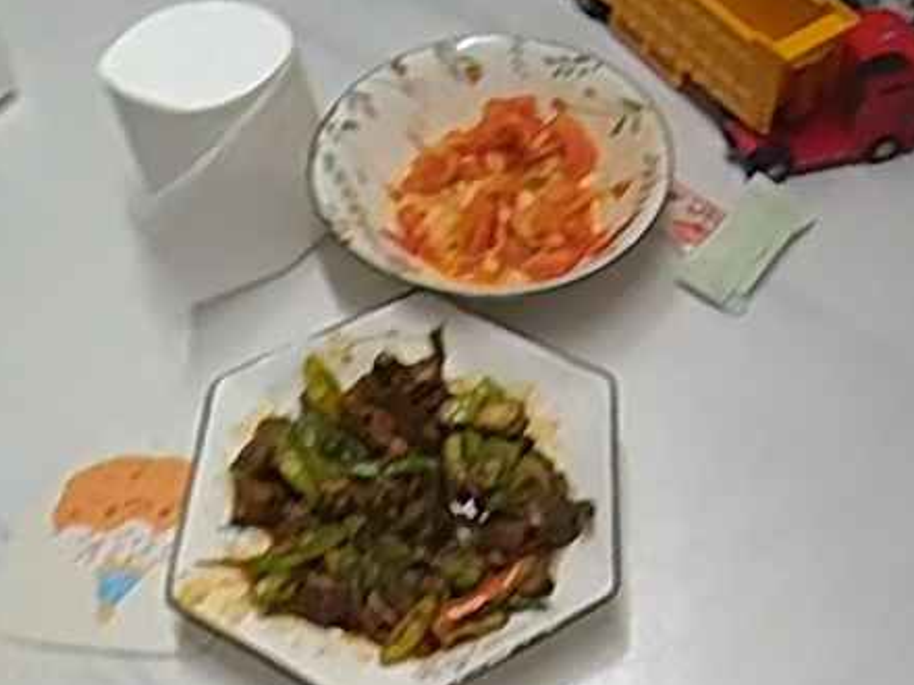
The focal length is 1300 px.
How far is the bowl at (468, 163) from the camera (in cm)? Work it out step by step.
Endpoints: (309, 166), (674, 166)
True size ≈ 20.7 cm
Size in the image = 674 - 309 = 365 px
Distance = focal length × true size / size in the image = 1300 × 20.7 / 365 = 73.7 cm
